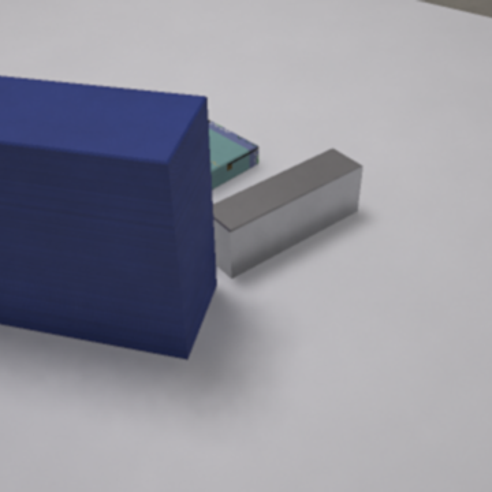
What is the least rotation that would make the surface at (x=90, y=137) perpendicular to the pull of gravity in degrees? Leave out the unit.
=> 0
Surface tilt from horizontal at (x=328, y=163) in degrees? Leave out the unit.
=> 0
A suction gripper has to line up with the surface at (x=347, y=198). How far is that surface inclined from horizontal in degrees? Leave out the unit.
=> 90
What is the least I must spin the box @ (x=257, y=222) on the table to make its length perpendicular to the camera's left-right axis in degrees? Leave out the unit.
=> 52
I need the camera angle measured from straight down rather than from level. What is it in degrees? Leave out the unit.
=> 49
